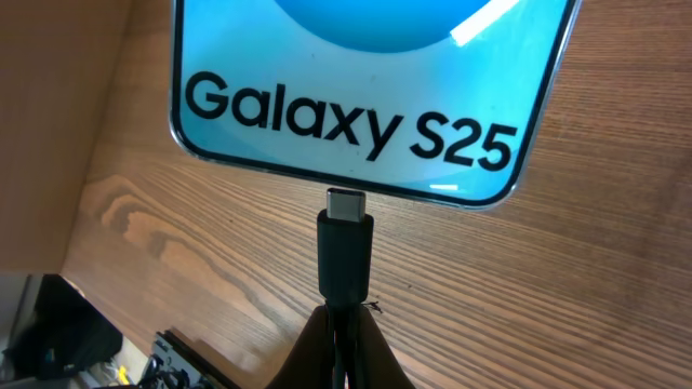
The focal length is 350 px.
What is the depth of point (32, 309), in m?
1.672
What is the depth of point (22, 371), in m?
1.672
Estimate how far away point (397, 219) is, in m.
0.344
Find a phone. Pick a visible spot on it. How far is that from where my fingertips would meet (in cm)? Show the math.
Where the fingertips would meet: pixel (341, 322), depth: about 9.5 cm
Phone: pixel (369, 95), depth: about 6.4 cm
Forward = object depth - fingertip depth = 6.4 - 9.5 = -3.1 cm
Right of the fingertips: about 0.5 cm
Down from the fingertips: about -5.3 cm
Total distance = sqrt(forward^2 + right^2 + down^2) = sqrt((-3.1)^2 + 0.5^2 + (-5.3)^2) = 6.2 cm
